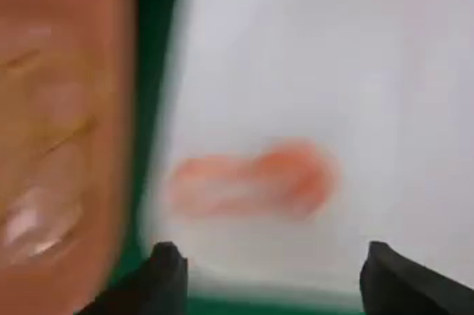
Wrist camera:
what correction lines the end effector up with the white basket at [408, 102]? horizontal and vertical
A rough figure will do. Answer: 3 inches to the right, then 1 inch up
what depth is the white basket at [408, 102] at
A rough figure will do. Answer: Approximately 10 inches
